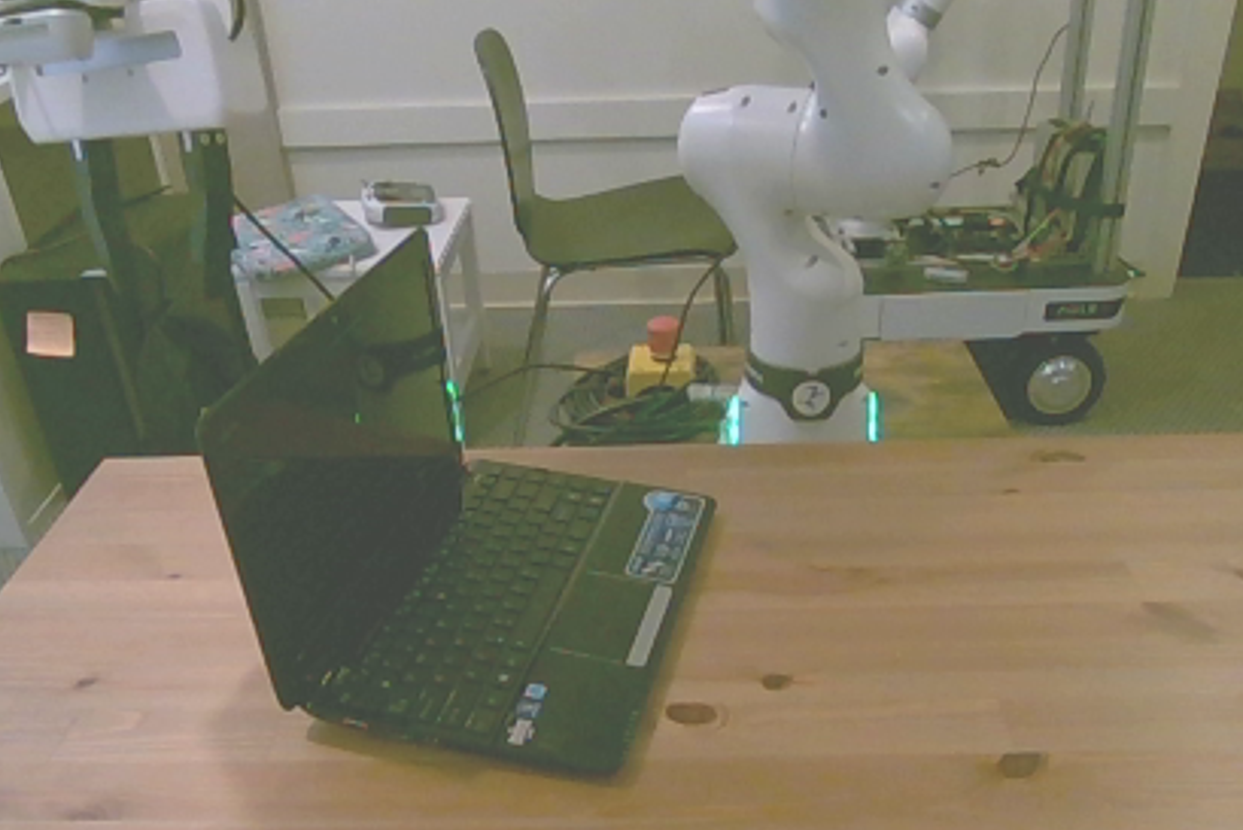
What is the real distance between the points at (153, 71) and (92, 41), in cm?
6.0
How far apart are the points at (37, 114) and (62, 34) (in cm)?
6.1
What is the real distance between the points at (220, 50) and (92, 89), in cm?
11.3
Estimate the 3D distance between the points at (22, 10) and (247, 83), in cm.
16.7
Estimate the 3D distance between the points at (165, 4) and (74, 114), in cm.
11.8
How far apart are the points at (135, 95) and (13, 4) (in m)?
0.106
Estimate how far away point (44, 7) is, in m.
0.721
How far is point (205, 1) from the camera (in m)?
0.671
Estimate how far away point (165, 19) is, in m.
0.681
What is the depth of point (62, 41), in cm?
73.8
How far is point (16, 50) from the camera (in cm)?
75.6
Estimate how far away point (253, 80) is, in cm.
69.6
